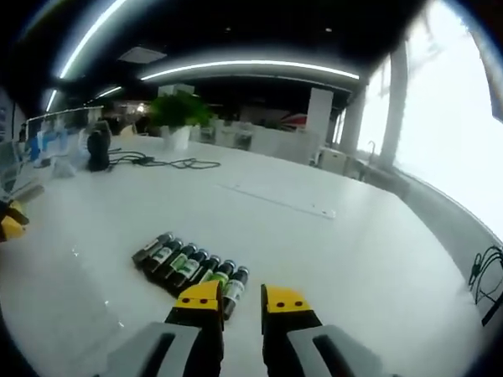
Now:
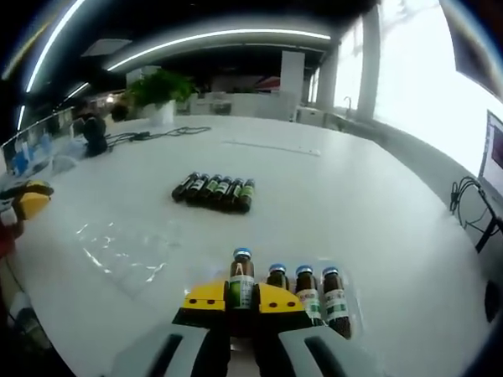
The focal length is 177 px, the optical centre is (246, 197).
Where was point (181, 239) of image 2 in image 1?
[126, 320]
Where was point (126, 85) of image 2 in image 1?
[156, 98]
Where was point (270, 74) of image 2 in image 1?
[297, 111]
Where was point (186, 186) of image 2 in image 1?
[150, 252]
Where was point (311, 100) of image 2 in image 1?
[335, 141]
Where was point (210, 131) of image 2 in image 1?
[217, 168]
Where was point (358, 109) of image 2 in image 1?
[381, 155]
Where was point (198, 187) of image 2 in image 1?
[161, 259]
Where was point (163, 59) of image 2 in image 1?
[196, 79]
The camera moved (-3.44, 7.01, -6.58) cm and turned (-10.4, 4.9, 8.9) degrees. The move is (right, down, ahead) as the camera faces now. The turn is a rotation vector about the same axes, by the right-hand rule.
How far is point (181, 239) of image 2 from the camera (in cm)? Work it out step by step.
Match in image 1: (126, 320)
Lens distortion: too large to triangulate
Depth by eye ~ 18.9 cm
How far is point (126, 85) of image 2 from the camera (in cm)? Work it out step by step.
Match in image 1: (156, 98)
Lens distortion: too large to triangulate
Depth by eye ~ 380.9 cm
